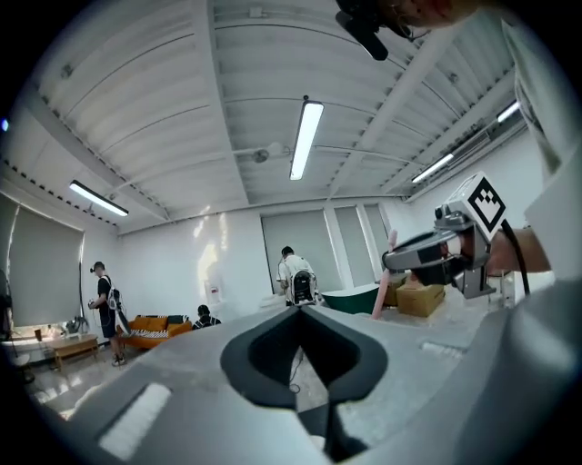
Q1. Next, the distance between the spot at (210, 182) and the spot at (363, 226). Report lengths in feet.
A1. 11.1 ft

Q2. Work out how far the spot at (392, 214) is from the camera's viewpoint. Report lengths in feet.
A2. 10.9 ft

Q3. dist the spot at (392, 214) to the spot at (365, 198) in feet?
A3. 3.1 ft

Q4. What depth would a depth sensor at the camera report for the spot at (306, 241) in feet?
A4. 9.7 ft

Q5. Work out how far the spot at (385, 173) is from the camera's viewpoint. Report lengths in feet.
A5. 8.5 ft

